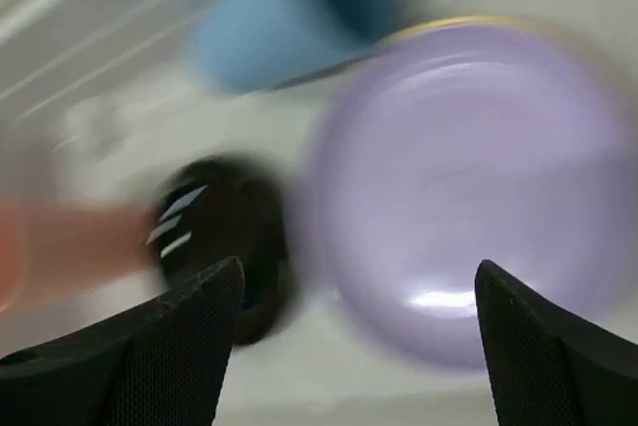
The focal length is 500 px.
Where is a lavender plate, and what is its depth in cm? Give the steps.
Position in the image: (476, 143)
Opposite edges: (314, 261), (630, 117)
Span in pixels = √((630 - 314)² + (261 - 117)²) = 347 px
Actual span ≈ 22.9 cm
Distance = focal length · actual span / span in pixels = 500 · 22.9 / 347 = 33.0 cm
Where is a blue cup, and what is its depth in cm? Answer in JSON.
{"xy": [305, 8], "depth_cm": 27.1}
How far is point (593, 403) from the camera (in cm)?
6.9
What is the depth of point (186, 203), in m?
0.411
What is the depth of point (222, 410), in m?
0.415
